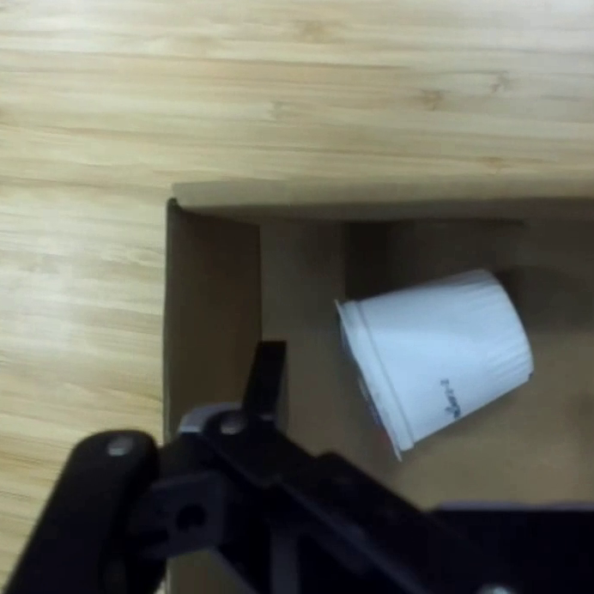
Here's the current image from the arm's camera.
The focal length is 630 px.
- farther from lens, the box or the cup: The cup
- the cup width, estimated: 47 mm
